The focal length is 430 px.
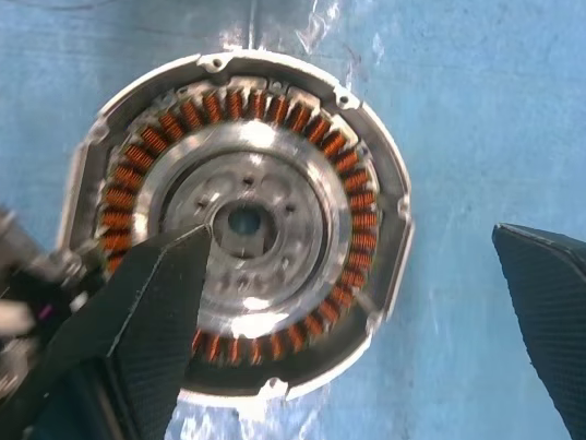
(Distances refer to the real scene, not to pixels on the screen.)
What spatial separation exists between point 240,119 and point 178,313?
0.059m

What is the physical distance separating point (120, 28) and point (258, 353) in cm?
10.7

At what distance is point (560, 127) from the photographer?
15.6 centimetres

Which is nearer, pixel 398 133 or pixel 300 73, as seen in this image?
pixel 300 73

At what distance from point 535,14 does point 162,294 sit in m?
0.156

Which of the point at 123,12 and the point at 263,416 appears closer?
the point at 123,12

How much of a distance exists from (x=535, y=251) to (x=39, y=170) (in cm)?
14.0

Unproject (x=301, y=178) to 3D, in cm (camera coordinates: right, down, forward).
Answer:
(0.3, -1.2, 12.6)

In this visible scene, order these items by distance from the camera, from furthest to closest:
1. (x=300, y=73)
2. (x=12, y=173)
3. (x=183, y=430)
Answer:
1. (x=183, y=430)
2. (x=12, y=173)
3. (x=300, y=73)

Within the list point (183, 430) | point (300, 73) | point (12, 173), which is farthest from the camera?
point (183, 430)

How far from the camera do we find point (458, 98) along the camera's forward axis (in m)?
0.150

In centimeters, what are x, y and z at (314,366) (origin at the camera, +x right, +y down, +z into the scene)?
(0.6, 4.3, 12.7)

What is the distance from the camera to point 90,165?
11.5 cm

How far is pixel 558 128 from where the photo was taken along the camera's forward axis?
6.13 inches

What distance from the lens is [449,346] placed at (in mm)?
165

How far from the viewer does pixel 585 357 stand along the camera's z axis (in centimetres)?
6.9

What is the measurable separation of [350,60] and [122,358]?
119 millimetres

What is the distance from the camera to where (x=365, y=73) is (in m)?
0.145

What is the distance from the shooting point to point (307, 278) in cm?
13.1

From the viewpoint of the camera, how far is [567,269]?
0.073 meters

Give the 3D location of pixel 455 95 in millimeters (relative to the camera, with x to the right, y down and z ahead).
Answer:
(57, -44, 150)

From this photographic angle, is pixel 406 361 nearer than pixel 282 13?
No

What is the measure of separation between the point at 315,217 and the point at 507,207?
79 mm
